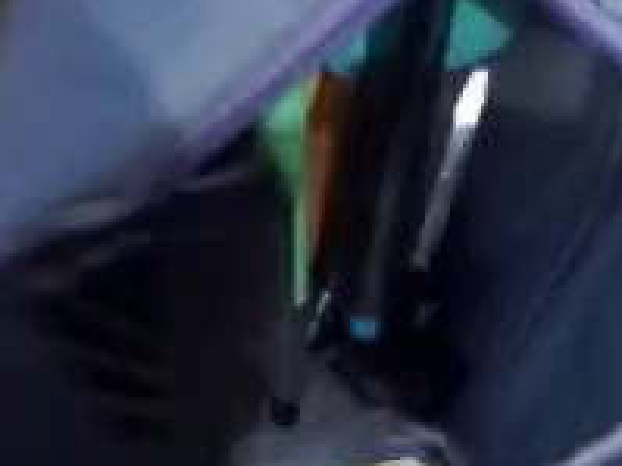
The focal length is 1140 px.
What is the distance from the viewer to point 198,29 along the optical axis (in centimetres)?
16.9

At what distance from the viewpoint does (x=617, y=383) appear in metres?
0.197

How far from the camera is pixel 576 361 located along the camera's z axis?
0.671 feet

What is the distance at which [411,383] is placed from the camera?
24.1 centimetres

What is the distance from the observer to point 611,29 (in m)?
0.158

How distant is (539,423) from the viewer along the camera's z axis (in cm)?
21.6

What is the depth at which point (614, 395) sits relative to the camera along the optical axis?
198mm

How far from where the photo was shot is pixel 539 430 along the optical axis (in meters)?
0.217
